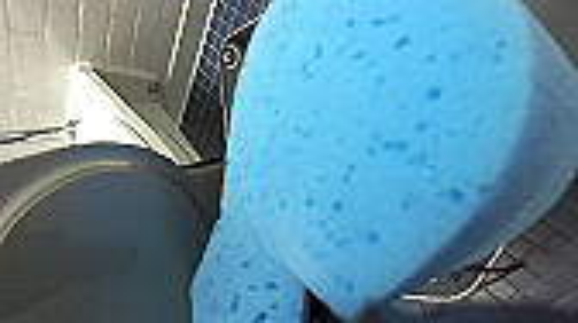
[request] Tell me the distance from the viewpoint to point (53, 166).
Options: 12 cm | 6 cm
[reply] 12 cm
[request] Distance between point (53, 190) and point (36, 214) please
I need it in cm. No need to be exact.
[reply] 1 cm
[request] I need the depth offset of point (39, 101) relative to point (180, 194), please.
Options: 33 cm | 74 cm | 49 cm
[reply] 74 cm
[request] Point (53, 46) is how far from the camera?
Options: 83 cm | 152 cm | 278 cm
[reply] 83 cm
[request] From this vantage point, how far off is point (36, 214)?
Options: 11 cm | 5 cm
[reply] 11 cm
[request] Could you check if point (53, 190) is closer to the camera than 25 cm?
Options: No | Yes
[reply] Yes
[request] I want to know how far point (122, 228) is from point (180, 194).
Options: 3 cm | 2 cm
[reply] 3 cm
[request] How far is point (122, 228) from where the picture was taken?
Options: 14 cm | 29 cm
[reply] 14 cm
